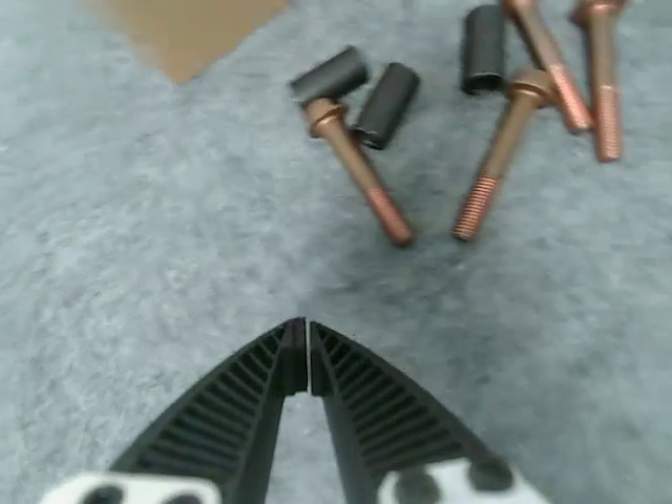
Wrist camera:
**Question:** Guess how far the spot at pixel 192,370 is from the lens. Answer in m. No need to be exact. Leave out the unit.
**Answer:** 0.21

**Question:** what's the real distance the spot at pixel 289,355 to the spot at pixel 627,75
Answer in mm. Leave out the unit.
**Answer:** 189

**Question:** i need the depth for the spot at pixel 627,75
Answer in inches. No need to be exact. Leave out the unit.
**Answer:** 8

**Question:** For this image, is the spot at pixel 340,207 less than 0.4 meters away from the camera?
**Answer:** Yes.

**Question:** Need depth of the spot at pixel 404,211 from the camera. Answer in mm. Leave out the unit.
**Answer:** 209

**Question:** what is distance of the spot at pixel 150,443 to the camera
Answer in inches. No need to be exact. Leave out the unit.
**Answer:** 3

